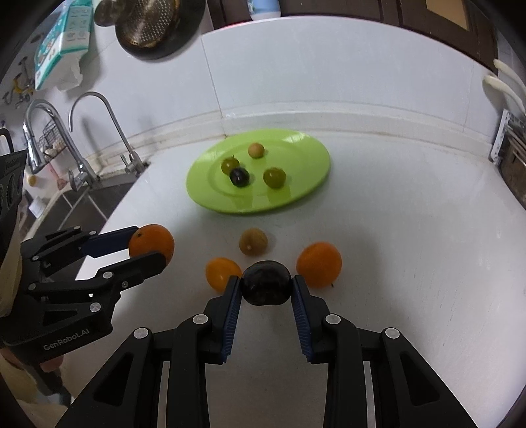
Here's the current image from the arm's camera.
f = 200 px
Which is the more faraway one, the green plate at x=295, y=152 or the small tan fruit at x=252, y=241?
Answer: The green plate
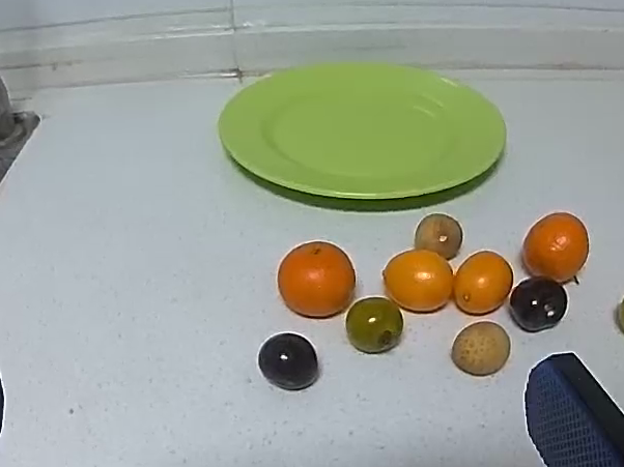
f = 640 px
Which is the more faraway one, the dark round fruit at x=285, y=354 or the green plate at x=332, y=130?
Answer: The green plate
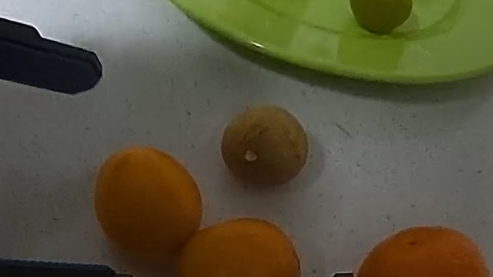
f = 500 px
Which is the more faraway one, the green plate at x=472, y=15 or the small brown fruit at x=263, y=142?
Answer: The green plate
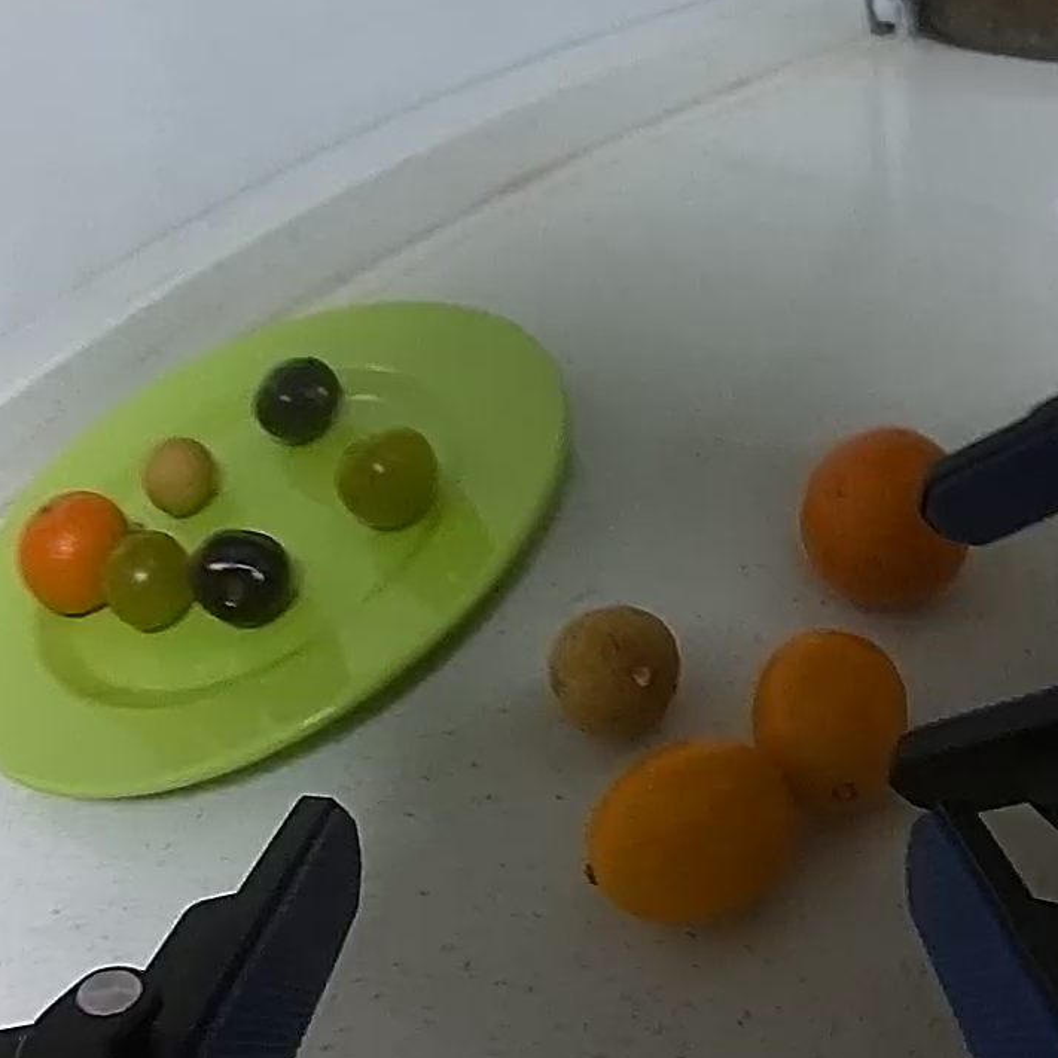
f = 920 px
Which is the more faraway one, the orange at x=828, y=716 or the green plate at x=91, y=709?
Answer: The green plate
